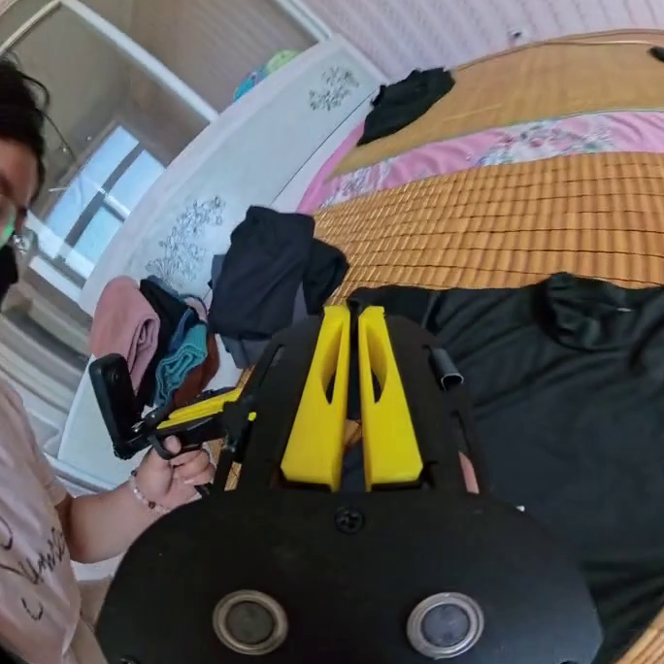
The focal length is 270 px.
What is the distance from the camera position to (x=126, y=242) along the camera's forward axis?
79.7 cm

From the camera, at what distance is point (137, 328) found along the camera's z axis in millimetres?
490

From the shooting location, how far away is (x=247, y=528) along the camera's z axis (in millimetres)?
46

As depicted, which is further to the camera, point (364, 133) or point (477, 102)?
point (364, 133)

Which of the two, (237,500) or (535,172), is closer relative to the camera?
(237,500)

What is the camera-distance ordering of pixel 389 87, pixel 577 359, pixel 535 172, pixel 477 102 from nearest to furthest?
pixel 577 359 < pixel 535 172 < pixel 477 102 < pixel 389 87

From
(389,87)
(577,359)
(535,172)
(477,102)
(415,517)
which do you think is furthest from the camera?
(389,87)

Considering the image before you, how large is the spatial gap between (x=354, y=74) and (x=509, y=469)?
1.710 m

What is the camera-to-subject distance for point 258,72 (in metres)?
1.032

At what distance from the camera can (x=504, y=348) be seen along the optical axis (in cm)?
26.8

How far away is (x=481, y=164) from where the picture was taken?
45.1cm

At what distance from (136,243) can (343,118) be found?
1.082 m

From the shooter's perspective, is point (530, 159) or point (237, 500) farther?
point (530, 159)

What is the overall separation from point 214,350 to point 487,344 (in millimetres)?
579

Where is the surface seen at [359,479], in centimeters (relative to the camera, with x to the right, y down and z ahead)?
(3.3, 18.9, 32.3)

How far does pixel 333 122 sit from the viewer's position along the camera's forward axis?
1055 millimetres

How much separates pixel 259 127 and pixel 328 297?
92.1 cm

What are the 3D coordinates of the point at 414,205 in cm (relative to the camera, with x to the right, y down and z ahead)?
(17.9, -27.6, 53.7)

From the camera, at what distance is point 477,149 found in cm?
48.3

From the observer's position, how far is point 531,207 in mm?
327

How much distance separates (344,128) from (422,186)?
85.3 cm

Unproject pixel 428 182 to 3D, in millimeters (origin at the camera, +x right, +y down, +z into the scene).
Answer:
(221, -341, 541)

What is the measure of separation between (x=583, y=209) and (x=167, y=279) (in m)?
1.158
